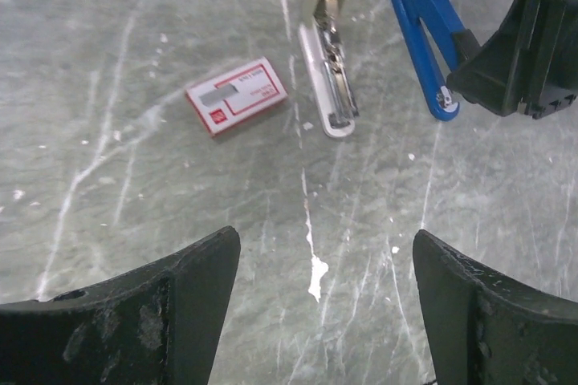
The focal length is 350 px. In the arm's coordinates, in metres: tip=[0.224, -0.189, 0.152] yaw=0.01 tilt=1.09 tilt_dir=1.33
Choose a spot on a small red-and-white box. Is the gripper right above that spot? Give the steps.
Small red-and-white box: pixel (229, 98)
Going straight down, the gripper lands at: (251, 238)
Error right in the picture ~ -0.027 m
Error up in the picture ~ 0.104 m
Picture right, in the arm's axes = (cos(yaw), sin(yaw)) = (cos(0.01), sin(0.01)) = (1.000, 0.010)
Picture up, in the arm's axes = (-sin(yaw), cos(yaw)) = (-0.010, 1.000)
Move = error right * picture right + error up * picture up = -0.027 * (1.000, 0.010) + 0.104 * (-0.010, 1.000) = (-0.028, 0.104) m
New position = tip + move = (0.224, -0.189) + (-0.028, 0.104) = (0.196, -0.085) m
Distance to move = sqrt((-0.028)**2 + 0.104**2) = 0.108 m
Lined up (within 0.02 m)? 0.108 >= 0.02, so no
